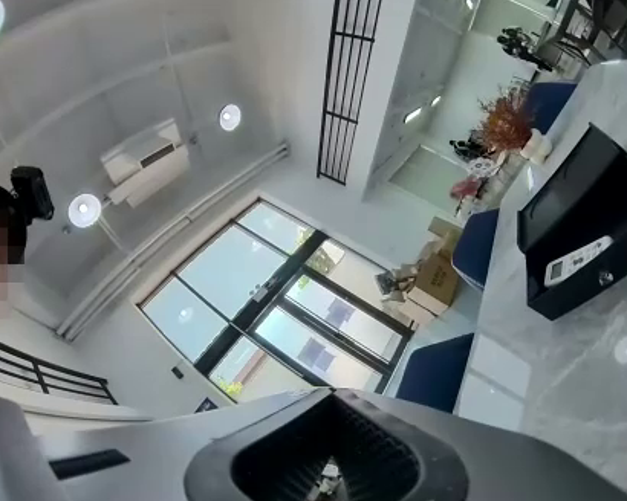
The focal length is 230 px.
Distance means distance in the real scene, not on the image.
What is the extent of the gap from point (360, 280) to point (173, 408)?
12.228 ft

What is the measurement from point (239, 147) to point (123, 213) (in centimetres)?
297.9

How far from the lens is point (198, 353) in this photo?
11.121 ft

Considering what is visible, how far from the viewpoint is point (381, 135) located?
154.86 inches

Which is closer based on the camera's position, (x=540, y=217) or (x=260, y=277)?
(x=540, y=217)

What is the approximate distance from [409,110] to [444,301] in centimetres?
375.4

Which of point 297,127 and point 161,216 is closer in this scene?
point 161,216

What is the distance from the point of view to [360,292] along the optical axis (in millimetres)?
4029

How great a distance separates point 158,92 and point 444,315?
5.919 meters

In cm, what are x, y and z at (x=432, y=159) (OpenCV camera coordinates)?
(315.4, -254.2, 567.1)

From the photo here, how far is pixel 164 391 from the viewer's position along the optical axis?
9.122 feet

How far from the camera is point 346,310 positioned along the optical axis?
12.657ft

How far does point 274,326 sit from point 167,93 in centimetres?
456.5

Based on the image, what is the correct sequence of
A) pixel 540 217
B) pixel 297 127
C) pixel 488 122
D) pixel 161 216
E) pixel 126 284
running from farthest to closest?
1. pixel 297 127
2. pixel 161 216
3. pixel 126 284
4. pixel 488 122
5. pixel 540 217

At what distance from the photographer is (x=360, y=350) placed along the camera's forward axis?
137.31 inches

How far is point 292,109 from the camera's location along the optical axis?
4.532 metres

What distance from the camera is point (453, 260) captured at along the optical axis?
76.1cm

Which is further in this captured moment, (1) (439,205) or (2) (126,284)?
(1) (439,205)

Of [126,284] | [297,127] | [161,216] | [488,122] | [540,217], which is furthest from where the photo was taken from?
[297,127]

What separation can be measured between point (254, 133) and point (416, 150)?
4.272m

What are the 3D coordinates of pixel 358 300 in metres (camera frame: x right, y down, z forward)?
(0.795, 0.875, 3.951)

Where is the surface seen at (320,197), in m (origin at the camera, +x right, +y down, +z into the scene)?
(0.142, -1.154, 5.017)

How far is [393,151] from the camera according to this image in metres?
4.866
